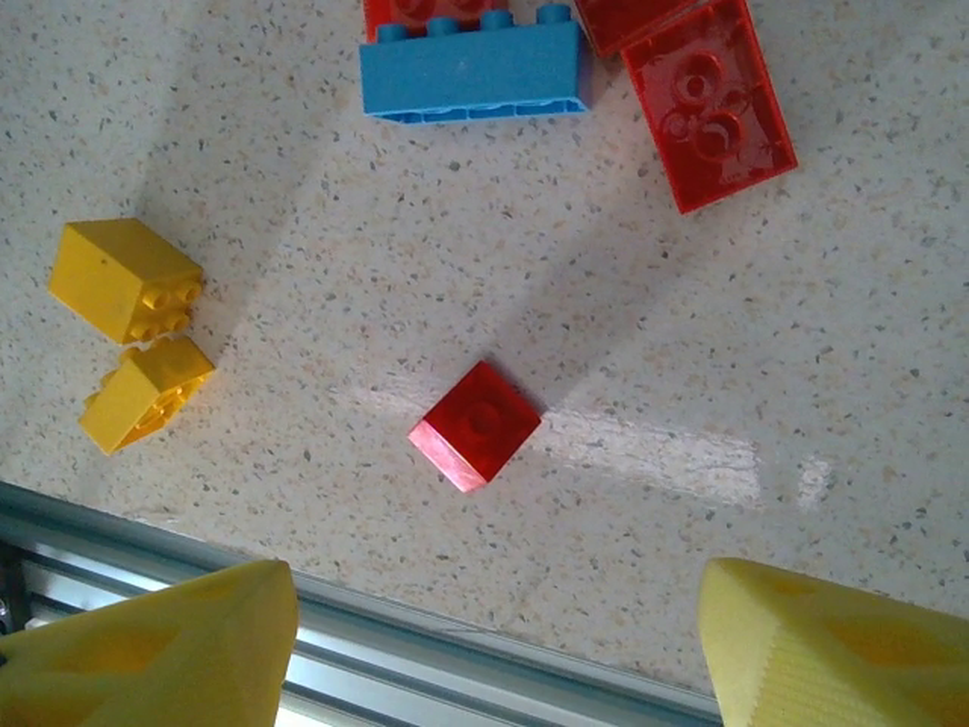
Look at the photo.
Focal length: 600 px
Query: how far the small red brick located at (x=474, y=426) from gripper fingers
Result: approximately 11.5 cm
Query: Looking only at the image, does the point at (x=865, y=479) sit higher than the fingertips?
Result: yes
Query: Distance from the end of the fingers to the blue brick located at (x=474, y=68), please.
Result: approximately 13.6 cm
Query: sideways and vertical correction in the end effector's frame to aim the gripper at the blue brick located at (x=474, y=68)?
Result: left: 0.5 cm, then up: 7.5 cm
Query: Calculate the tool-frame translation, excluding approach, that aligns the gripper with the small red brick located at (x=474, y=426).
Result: left: 0.6 cm, then down: 3.7 cm
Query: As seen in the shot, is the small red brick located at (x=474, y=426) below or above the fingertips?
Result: above
